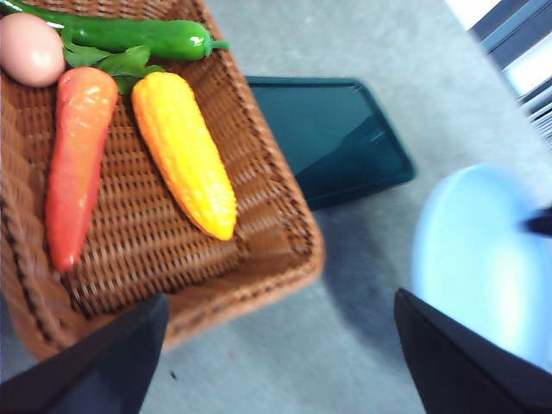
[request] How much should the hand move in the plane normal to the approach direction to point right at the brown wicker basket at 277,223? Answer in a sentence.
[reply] The gripper should go 5 mm left and 50 mm down.
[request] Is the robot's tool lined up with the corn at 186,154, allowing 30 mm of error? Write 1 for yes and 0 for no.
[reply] 0
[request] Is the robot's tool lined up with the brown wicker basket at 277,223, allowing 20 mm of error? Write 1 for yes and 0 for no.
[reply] 0
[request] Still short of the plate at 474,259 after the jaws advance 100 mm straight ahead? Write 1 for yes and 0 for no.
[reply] 1
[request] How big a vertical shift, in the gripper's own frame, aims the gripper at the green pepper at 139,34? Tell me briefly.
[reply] 90 mm up in the wrist view.
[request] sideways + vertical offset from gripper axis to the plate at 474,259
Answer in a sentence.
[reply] The in-plane displacement from the gripper axis to the plate at 474,259 amounts to 165 mm right and 90 mm down.
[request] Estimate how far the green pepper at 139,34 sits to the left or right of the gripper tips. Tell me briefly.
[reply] Best guess: 116 mm left.
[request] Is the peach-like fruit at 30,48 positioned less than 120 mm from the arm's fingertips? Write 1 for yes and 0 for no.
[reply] 0
